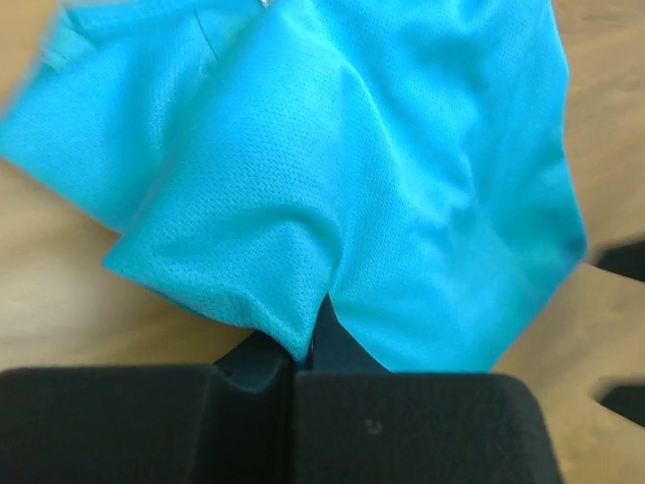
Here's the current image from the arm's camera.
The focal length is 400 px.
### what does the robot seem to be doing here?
it seems to be handling a piece of clothing, maybe to fold or move it.

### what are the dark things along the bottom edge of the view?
they look like the black fingers of the gripper.

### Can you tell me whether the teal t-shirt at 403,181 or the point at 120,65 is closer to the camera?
point at 120,65

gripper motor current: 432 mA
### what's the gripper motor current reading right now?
the gripper motor current is 432 mA.

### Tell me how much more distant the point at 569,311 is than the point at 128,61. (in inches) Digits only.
5.0

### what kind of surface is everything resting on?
a tan, wood-look surface

